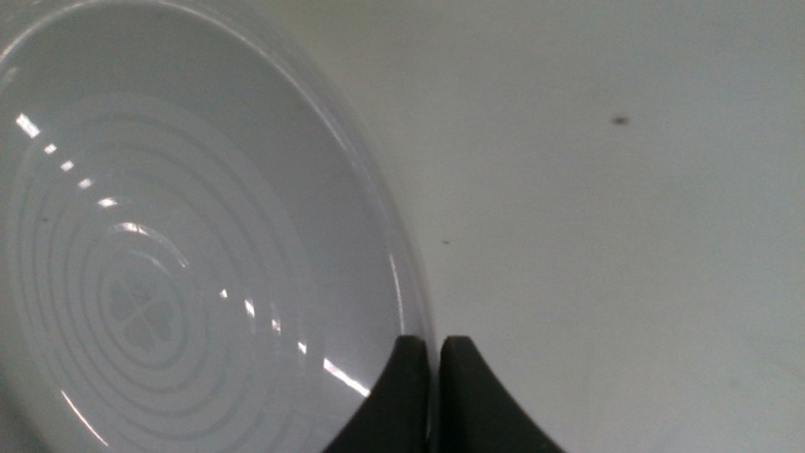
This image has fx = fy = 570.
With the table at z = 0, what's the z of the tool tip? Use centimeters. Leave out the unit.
9.3
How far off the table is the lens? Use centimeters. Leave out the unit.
20.2
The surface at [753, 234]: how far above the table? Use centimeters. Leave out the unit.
0.0
